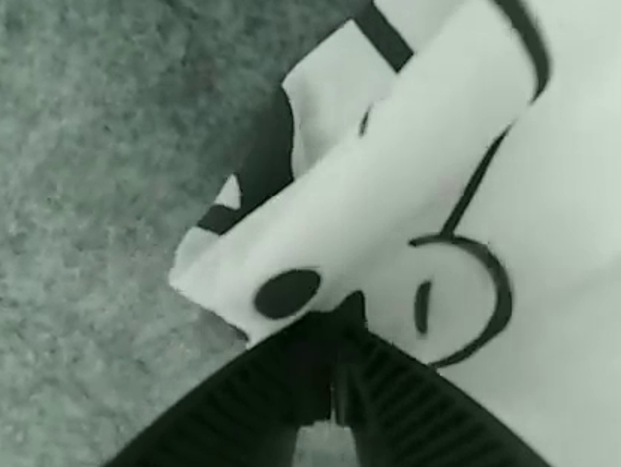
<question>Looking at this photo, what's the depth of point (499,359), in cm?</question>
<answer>~12.3 cm</answer>
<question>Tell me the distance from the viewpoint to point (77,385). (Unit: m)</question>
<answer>~0.146 m</answer>
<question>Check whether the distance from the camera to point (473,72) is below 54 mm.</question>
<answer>no</answer>
